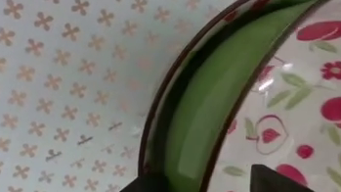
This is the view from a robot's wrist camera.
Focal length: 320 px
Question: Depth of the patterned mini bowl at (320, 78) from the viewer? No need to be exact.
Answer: 14 centimeters

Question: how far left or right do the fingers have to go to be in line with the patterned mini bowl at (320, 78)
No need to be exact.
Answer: 5 centimeters to the right

